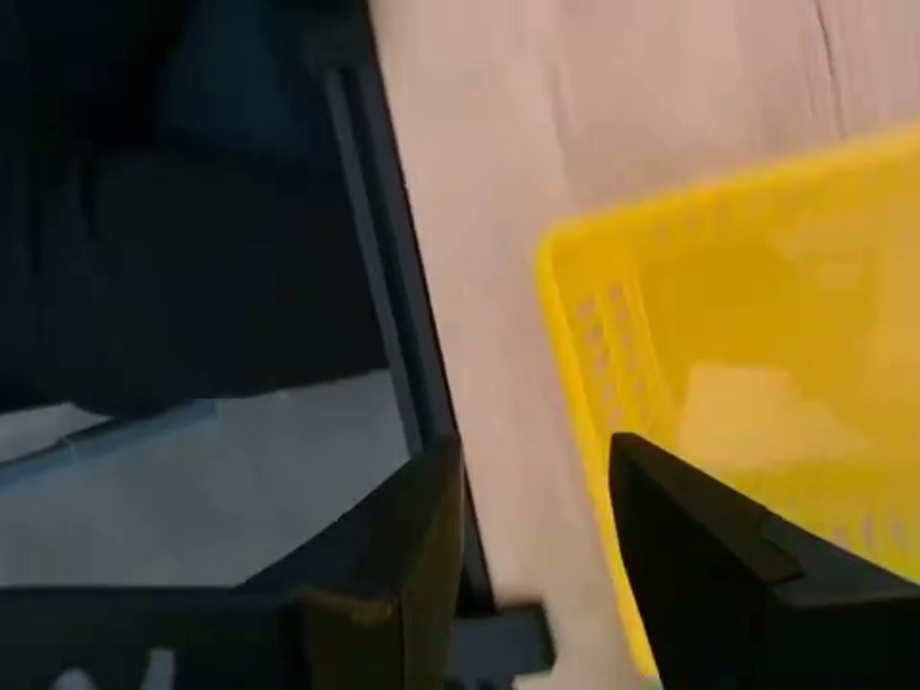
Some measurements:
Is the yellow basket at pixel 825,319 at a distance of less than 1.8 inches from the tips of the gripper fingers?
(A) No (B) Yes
(A) No
